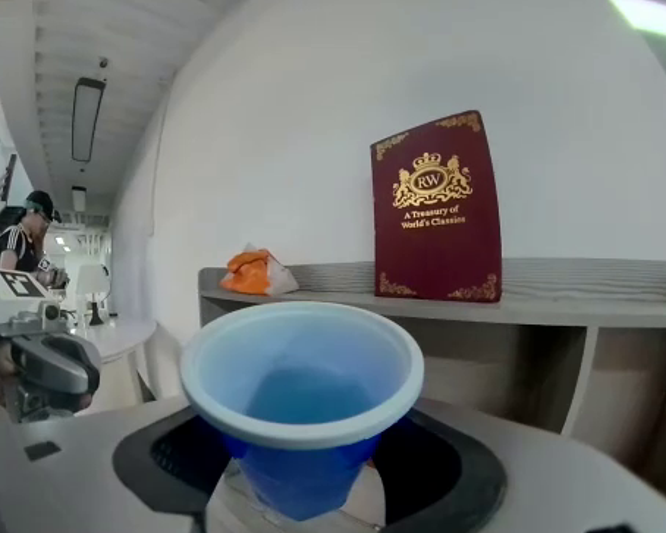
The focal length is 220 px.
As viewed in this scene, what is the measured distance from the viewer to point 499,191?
0.28 m

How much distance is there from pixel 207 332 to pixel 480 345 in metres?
0.35

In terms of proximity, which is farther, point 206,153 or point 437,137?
point 206,153

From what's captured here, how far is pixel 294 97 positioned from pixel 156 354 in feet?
5.09

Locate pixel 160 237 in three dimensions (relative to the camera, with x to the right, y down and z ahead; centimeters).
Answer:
(-92.6, -17.9, 99.6)

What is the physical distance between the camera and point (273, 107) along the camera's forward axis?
1.755ft

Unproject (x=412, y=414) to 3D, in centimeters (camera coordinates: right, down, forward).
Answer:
(2.7, 4.7, 6.1)

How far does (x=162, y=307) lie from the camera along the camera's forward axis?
3.209 ft

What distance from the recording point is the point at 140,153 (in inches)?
62.05

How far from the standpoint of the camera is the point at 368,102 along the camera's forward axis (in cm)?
38.7

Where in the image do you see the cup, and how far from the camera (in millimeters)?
(301, 395), 92 millimeters

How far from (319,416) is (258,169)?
1.970 feet

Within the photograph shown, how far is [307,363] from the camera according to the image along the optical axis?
0.09 metres

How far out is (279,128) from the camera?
0.52 meters

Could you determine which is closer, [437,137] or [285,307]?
[285,307]

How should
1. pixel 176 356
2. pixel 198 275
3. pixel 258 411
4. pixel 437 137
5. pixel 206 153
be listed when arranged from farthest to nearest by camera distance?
pixel 176 356, pixel 206 153, pixel 198 275, pixel 437 137, pixel 258 411

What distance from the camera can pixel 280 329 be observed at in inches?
3.46

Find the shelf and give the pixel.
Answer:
(575, 312)

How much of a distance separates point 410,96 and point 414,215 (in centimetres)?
25.4
